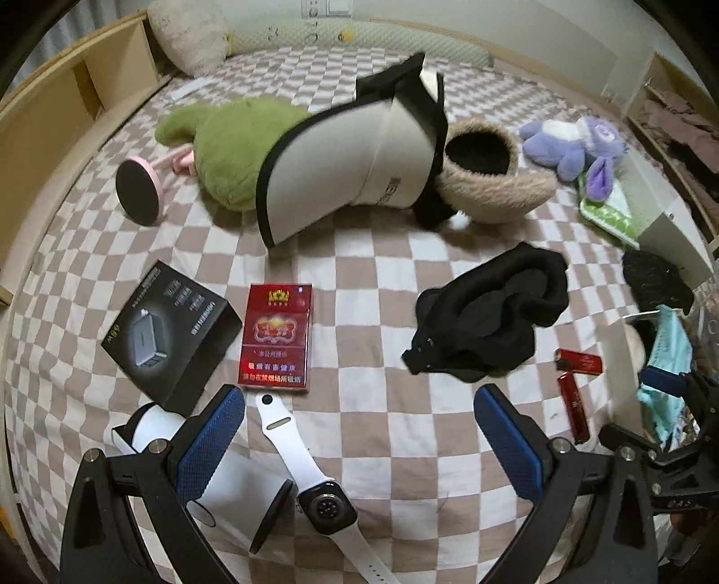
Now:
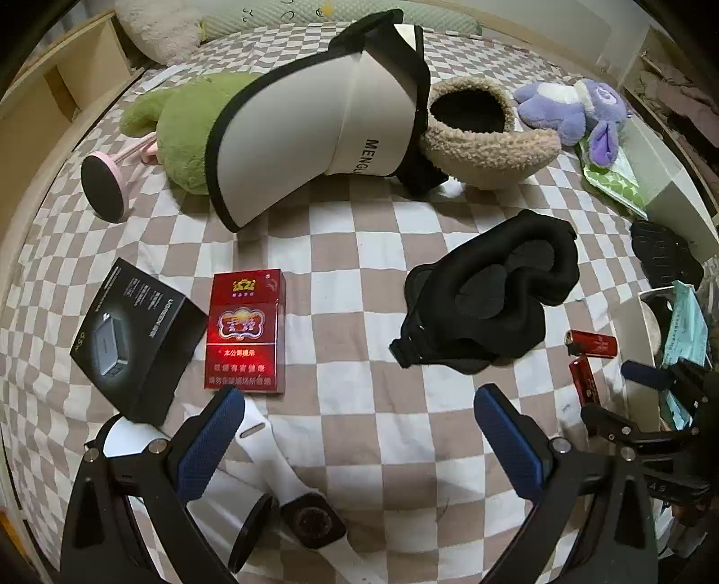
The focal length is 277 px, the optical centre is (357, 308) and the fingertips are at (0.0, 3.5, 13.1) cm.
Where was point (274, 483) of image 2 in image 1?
[295, 471]
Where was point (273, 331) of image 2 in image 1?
[304, 337]
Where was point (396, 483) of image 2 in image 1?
[403, 474]
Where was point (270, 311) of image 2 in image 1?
[301, 319]
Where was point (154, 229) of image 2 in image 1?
[187, 237]
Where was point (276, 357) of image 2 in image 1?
[305, 359]
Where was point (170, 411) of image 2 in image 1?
[198, 405]
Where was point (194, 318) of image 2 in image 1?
[228, 321]
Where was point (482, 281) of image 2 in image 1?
[482, 303]
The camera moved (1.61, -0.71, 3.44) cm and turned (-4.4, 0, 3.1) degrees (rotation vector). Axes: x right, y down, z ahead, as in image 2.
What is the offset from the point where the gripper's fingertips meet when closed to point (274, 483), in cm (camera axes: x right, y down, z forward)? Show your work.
In image 1: (295, 471)
Lens distortion: too large to triangulate
Depth ≈ 15.5 cm
Right of the camera ≈ -5.6 cm
Down from the camera ≈ 11.9 cm
Offset = (right, down, depth) − fingertips = (-5.6, 11.9, 15.5) − (0.0, 3.5, 13.1) = (-5.6, 8.4, 2.4) cm
Would closing now pinch that exact spot? no
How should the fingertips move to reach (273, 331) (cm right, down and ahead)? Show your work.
In image 1: (304, 337)
Lens distortion: too large to triangulate
Depth ≈ 18.0 cm
Right of the camera ≈ -5.6 cm
Down from the camera ≈ 1.6 cm
Offset = (right, down, depth) − fingertips = (-5.6, 1.6, 18.0) − (0.0, 3.5, 13.1) = (-5.6, -1.9, 4.9) cm
Would closing now pinch that exact spot? no
